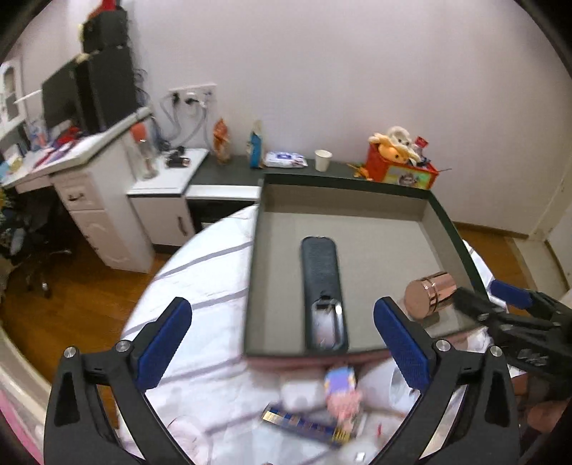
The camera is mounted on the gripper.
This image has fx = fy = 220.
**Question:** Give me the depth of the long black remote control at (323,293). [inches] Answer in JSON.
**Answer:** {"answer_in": 8.7}

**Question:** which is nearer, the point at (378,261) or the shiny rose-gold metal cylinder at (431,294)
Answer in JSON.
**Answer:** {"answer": "shiny rose-gold metal cylinder at (431,294)"}

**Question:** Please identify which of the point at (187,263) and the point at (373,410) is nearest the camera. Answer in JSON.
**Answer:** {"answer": "point at (373,410)"}

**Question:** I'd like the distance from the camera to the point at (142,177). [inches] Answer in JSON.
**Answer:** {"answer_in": 34.1}

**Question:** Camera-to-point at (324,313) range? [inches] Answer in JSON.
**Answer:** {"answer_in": 8.2}

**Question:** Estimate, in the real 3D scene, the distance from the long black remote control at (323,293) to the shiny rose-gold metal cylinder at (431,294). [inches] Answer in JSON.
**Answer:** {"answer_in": 4.6}

